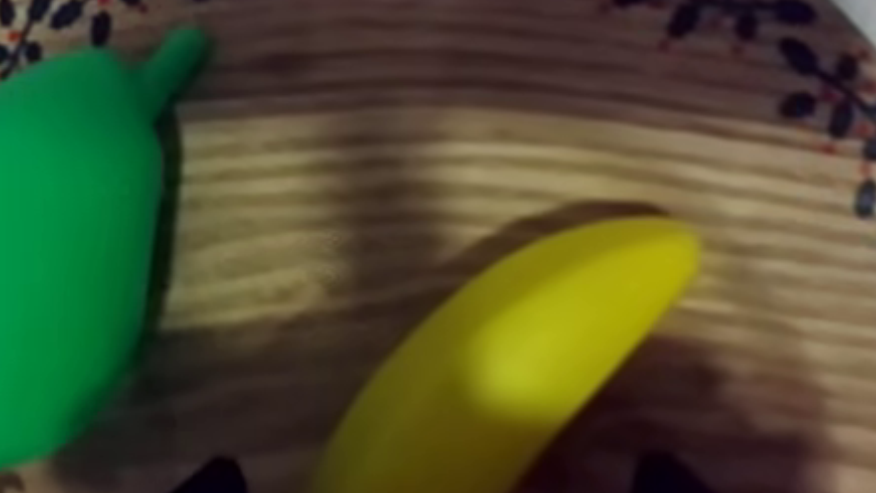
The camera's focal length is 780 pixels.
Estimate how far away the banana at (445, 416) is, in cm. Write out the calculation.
Actual size ~ 2.8 cm
Opposite edges: (378, 371), (524, 471)
Size in the image = sqrt((524 - 378)**2 + (471 - 371)**2) = 177 px
Depth = focal length * actual size / size in the image = 780 * 2.8 / 177 = 12.3 cm
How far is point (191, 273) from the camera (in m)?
0.149
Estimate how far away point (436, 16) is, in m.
0.135
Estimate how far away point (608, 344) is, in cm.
12.0
